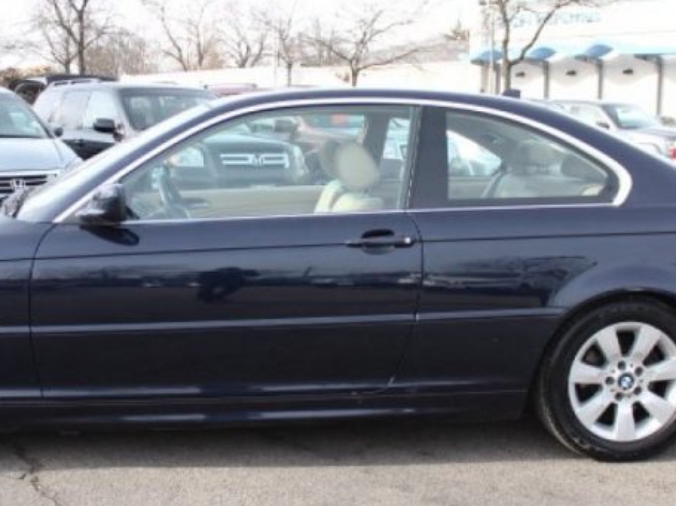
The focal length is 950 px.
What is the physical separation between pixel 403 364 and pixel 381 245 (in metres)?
0.52

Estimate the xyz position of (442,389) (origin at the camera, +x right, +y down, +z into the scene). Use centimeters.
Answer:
(44, 59, 412)

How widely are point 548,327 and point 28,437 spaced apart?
7.93ft

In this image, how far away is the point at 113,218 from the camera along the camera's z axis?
381cm

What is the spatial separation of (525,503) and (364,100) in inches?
72.3

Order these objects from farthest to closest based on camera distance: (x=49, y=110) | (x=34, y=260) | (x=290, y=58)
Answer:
(x=290, y=58) → (x=49, y=110) → (x=34, y=260)

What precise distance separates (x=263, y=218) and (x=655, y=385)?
1874 millimetres

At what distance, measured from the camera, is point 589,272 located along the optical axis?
4103mm

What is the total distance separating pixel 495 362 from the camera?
4.12 metres

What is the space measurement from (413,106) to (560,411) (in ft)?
4.87

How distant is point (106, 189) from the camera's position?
3.85m

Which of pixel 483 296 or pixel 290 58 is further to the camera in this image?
pixel 290 58

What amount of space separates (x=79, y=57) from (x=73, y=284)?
25834 mm

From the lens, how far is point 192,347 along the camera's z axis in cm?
388

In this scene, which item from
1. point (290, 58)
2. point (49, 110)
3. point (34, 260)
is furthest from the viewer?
point (290, 58)

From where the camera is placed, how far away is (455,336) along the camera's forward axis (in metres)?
4.04

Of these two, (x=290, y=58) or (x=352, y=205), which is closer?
(x=352, y=205)

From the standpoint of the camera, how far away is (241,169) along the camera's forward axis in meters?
4.24

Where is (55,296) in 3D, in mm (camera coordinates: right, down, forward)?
(-1146, 175, 3805)

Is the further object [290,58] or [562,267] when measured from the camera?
[290,58]

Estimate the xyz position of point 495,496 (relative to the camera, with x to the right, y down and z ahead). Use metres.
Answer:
(0.63, 0.98, 3.90)

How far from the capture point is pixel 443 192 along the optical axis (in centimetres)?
413

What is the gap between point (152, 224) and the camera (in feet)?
12.8
